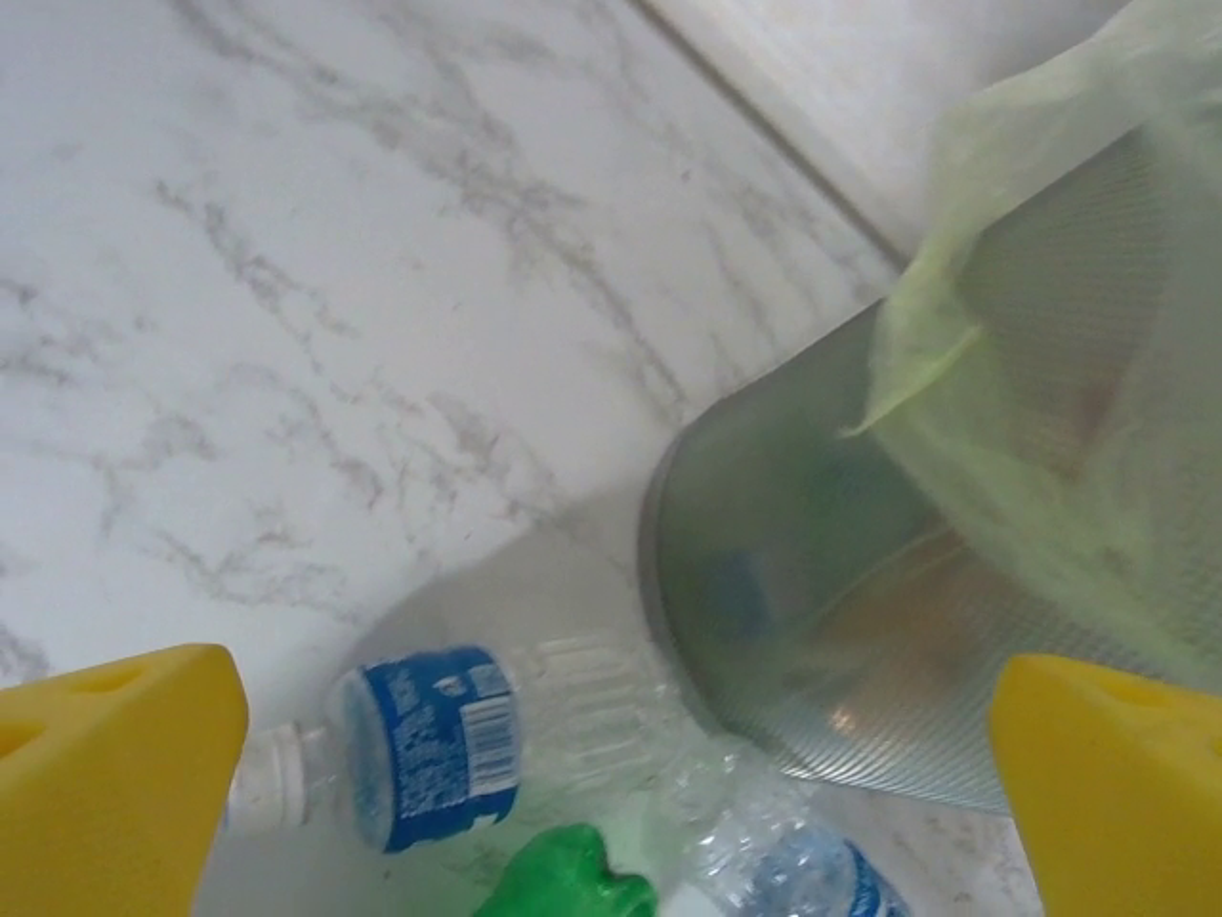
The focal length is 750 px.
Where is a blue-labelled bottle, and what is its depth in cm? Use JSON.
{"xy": [428, 747], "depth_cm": 23.6}
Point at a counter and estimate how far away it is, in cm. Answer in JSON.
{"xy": [285, 287], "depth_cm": 32.2}
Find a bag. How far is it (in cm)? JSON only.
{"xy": [1014, 247], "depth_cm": 20.6}
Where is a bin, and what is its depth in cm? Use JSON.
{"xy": [860, 572], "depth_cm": 25.1}
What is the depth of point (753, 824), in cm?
36.5
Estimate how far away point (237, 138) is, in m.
0.330
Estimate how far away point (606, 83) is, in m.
0.468
